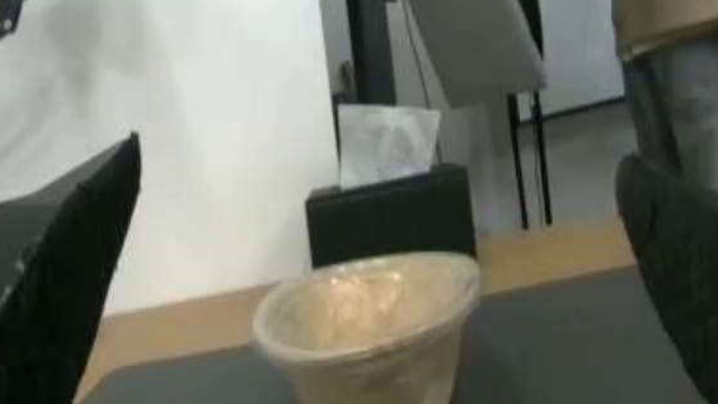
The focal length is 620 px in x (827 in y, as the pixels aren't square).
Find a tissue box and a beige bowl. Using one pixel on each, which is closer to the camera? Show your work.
Tissue box: pixel (416, 212), depth ≈ 73.6 cm
Beige bowl: pixel (390, 339), depth ≈ 31.8 cm
Compare the depths: 31.8 < 73.6
Closer: beige bowl
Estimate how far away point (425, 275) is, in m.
0.473
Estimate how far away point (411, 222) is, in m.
0.737
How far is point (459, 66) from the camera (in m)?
2.081
